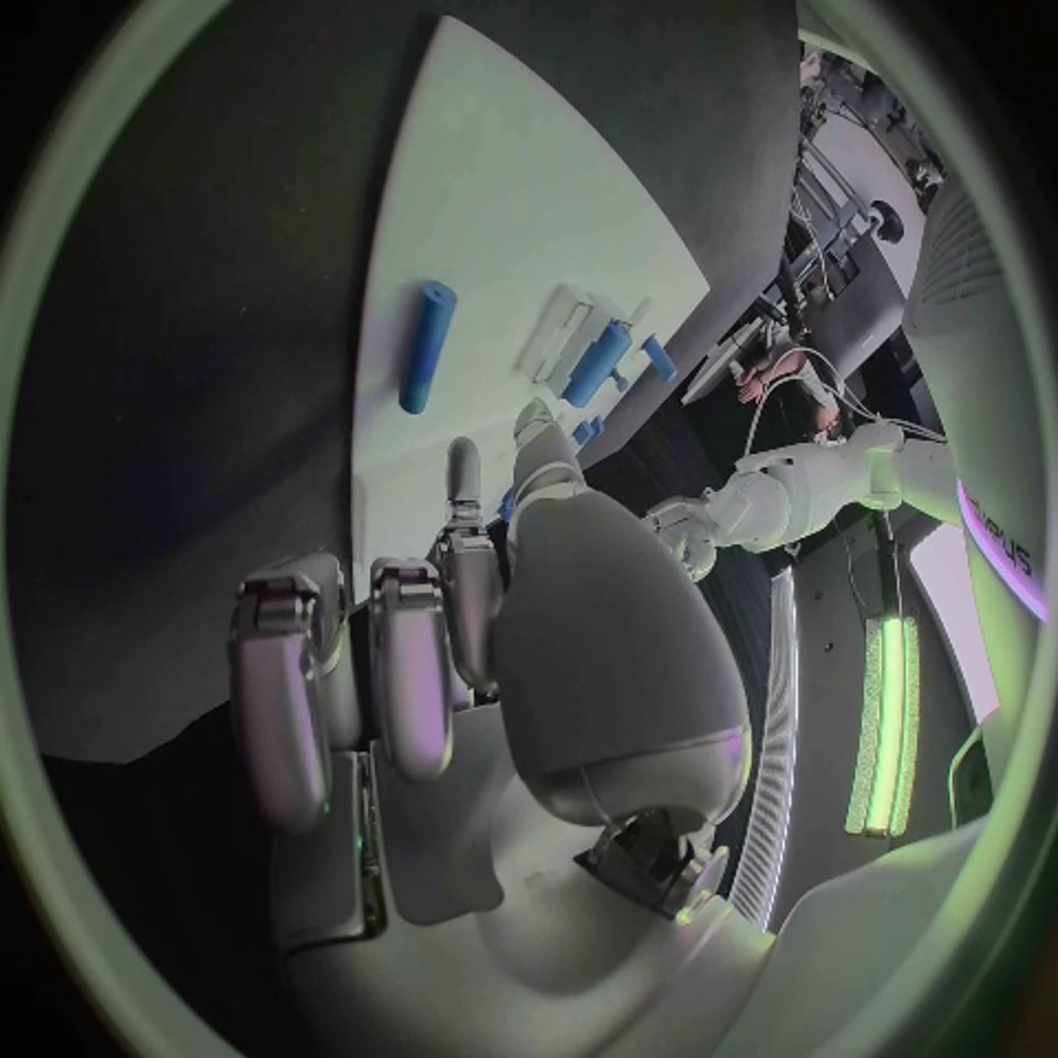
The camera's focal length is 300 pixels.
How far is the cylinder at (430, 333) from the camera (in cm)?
10.8
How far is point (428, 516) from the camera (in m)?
0.276
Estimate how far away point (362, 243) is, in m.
0.073
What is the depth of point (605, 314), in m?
0.164
